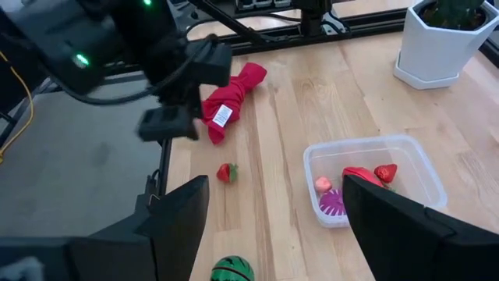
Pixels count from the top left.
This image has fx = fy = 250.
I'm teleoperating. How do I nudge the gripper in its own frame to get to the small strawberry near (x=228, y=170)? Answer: left: 2.0 in, down: 5.9 in and forward: 12.1 in
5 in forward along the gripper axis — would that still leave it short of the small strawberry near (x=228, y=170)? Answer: yes
